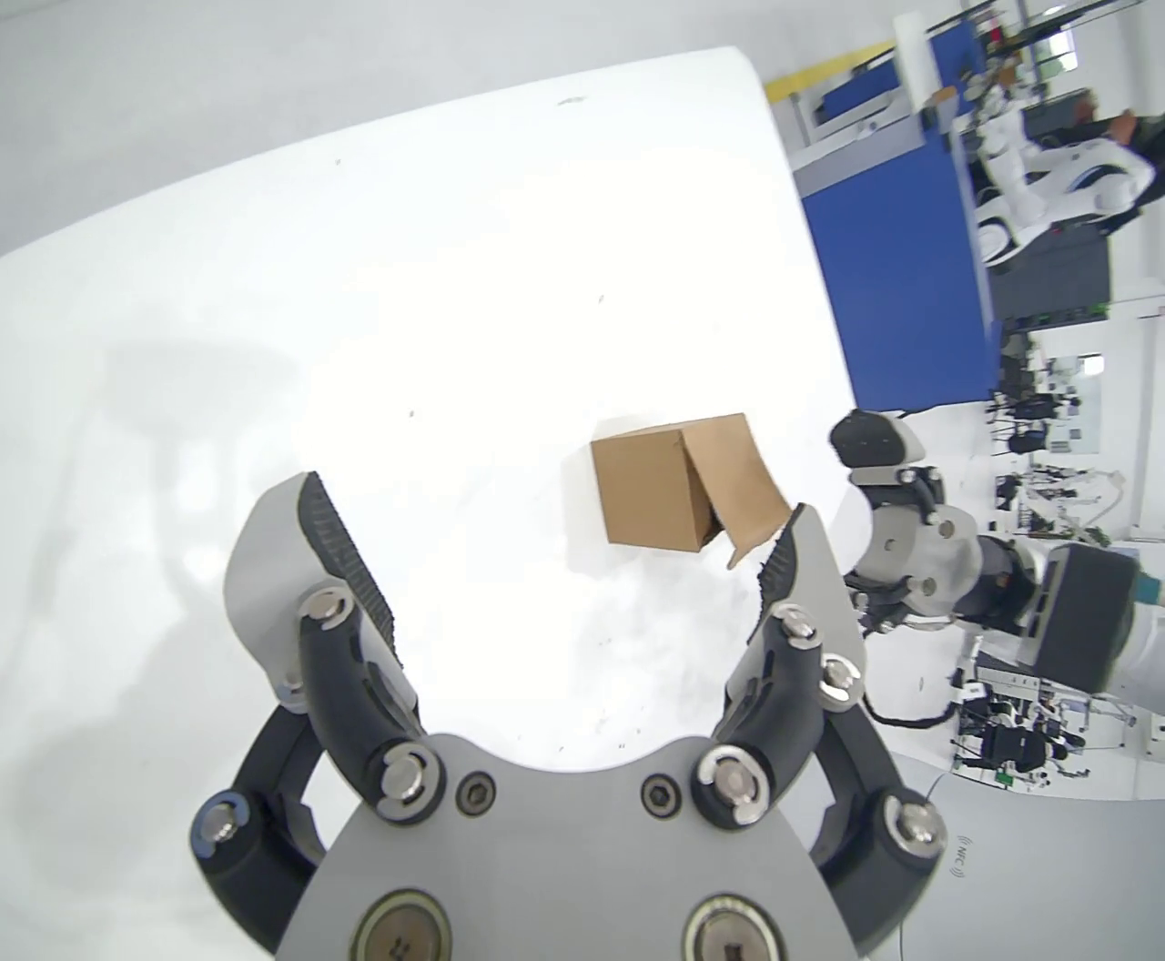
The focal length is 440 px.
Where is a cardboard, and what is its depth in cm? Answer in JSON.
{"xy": [673, 485], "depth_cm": 28.0}
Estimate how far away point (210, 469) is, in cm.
18.3
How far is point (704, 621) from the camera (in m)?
0.422
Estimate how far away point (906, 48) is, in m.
1.339
